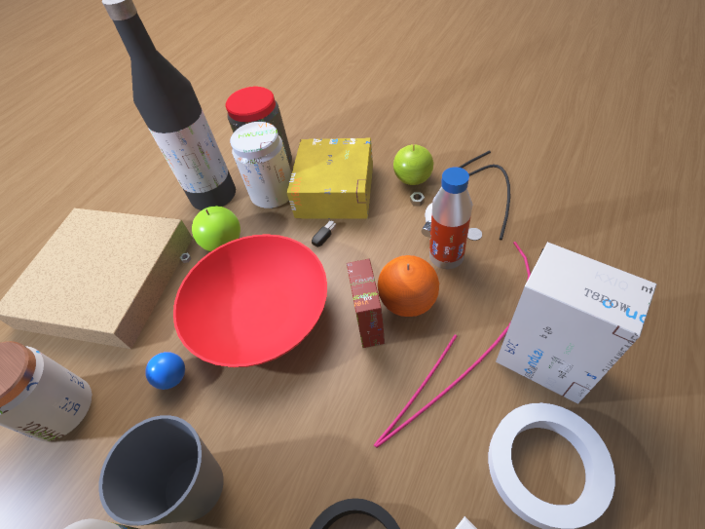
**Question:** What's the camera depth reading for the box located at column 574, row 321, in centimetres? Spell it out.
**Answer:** thirty-eight centimetres

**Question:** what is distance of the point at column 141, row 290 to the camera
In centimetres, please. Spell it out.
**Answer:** fifty-eight centimetres

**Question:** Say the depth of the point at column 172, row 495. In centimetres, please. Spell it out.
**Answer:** forty-six centimetres

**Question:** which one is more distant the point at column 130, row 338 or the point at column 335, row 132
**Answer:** the point at column 335, row 132

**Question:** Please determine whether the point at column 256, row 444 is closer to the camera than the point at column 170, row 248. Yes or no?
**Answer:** yes

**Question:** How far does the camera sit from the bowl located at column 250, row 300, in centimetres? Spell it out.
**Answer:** fifty-nine centimetres

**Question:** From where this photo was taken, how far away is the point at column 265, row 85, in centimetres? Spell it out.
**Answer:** ninety-one centimetres

